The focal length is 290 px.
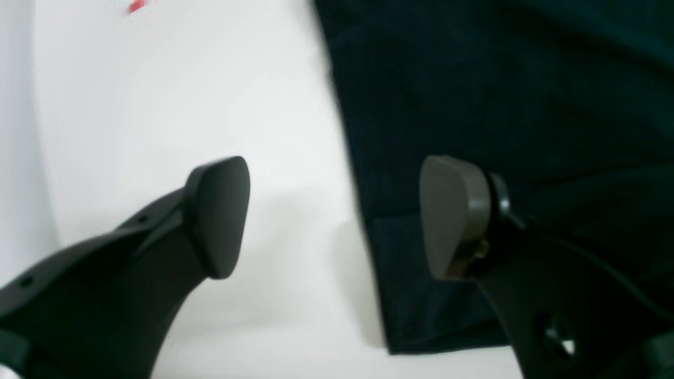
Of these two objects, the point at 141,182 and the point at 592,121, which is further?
the point at 141,182

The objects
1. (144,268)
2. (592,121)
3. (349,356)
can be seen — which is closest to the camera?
(144,268)

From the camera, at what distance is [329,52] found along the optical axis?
0.189 meters

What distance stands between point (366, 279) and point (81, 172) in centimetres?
31.8

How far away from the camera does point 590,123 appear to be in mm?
147

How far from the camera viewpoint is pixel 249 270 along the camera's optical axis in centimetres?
23.1

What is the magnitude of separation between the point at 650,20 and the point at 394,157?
0.140 m

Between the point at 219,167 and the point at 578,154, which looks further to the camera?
the point at 578,154

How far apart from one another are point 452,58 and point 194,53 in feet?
0.640

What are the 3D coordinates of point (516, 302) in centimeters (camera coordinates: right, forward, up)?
(4.3, 7.1, -2.7)

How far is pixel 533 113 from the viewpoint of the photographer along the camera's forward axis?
0.156 meters

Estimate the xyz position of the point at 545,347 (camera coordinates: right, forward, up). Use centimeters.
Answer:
(4.6, 6.4, -3.5)

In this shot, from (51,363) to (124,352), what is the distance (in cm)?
1.4

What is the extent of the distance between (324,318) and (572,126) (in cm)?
19.5

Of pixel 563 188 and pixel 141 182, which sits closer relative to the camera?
pixel 563 188

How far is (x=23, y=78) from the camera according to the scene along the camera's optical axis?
0.312 m

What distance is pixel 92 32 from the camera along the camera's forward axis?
0.266 m

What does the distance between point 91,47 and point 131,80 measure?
0.065 m

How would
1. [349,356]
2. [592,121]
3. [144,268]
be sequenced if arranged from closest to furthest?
1. [144,268]
2. [592,121]
3. [349,356]

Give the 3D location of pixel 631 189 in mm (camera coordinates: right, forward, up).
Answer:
(146, 142, 2)

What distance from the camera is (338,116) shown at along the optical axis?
192 mm

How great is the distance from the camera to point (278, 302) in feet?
0.733

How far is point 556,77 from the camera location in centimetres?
15.1
